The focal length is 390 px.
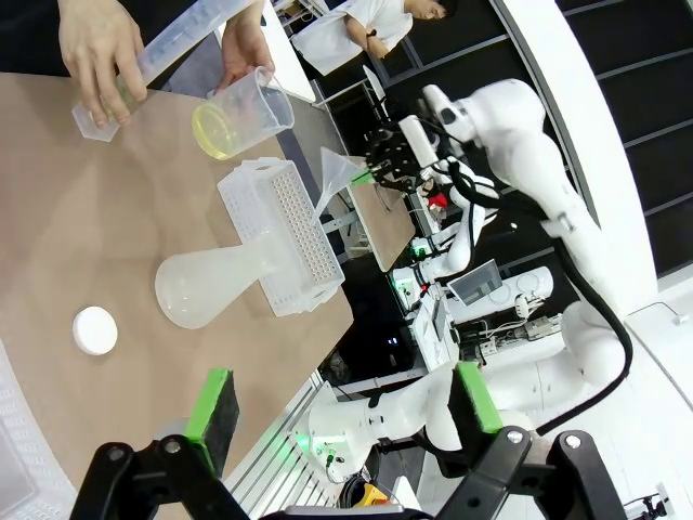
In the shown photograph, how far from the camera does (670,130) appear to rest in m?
3.19

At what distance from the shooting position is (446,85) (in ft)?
13.65

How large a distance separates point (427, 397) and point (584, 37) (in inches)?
174.89

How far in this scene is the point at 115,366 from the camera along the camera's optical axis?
1.235ft

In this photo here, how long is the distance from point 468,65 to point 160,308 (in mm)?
4584

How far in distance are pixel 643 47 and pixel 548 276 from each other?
2.99 metres

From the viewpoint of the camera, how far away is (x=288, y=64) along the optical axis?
128.2 cm

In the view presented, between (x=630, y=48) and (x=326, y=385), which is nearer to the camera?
(x=326, y=385)

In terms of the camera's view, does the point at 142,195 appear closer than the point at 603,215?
Yes

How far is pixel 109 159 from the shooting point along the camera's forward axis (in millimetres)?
457

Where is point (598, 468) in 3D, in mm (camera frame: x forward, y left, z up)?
(77, -65, -52)

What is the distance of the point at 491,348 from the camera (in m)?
4.56

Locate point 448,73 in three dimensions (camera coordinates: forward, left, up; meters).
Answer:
(4.113, -1.215, 2.269)

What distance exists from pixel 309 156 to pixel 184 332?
3382 mm

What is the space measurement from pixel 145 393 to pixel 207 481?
0.38 meters

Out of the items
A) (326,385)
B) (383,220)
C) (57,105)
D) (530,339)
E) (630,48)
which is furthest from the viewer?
(530,339)

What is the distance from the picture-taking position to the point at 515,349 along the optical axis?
14.659 ft

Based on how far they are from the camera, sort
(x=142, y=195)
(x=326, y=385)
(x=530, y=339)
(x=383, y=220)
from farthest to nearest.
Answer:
(x=530, y=339) > (x=383, y=220) > (x=326, y=385) > (x=142, y=195)

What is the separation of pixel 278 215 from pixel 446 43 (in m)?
4.26

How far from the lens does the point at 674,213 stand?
3496 millimetres

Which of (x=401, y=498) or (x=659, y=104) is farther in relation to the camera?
(x=659, y=104)

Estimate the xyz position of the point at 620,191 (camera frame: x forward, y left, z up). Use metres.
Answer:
(3.654, -3.152, 0.864)

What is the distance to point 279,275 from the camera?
26.76 inches
